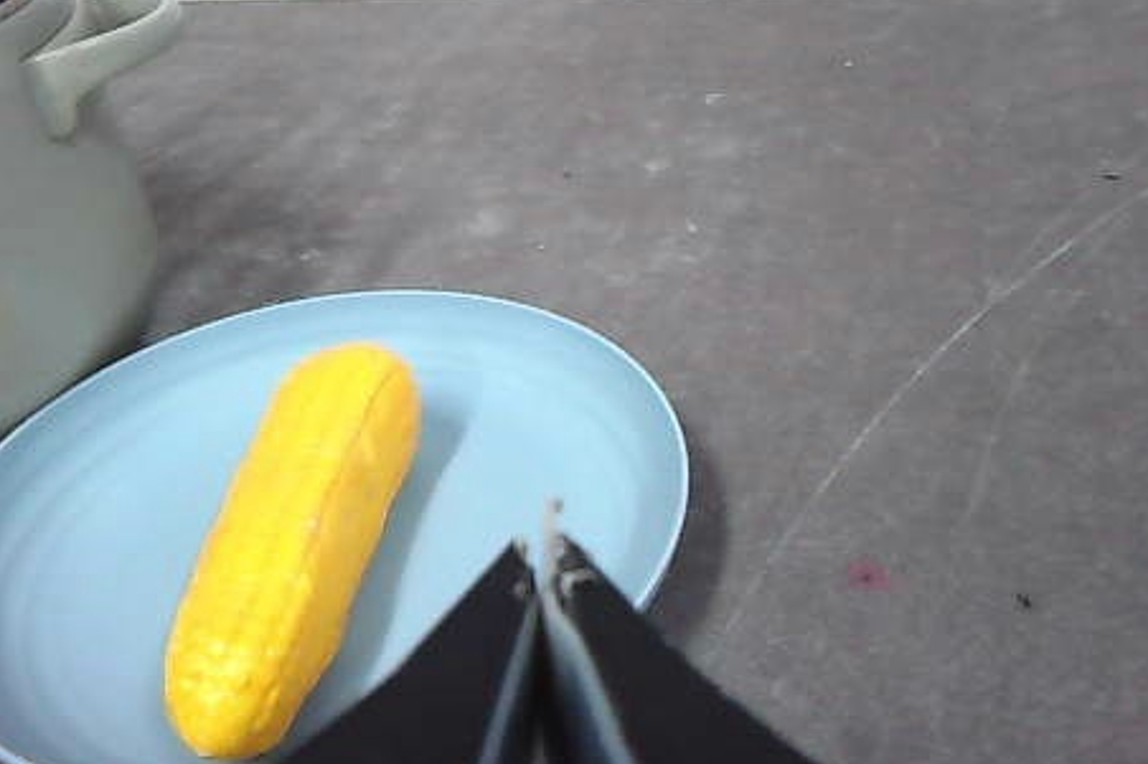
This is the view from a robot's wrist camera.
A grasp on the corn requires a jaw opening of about 39 millimeters.
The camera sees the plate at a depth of 351 millimeters.
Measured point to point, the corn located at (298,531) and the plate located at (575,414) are 106 millimeters apart.
